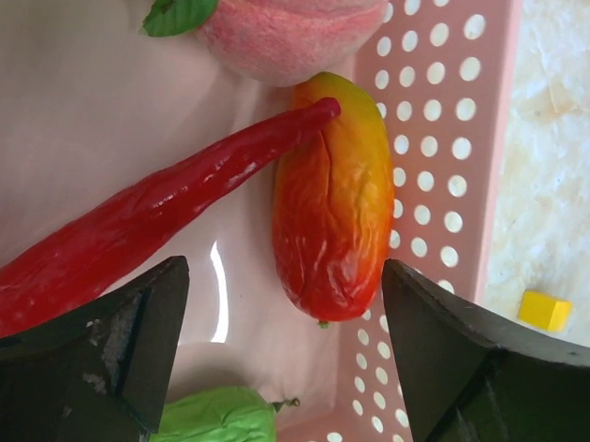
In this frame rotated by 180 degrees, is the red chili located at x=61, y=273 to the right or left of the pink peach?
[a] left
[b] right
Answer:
b
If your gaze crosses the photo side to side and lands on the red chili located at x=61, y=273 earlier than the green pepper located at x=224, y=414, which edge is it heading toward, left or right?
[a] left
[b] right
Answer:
b
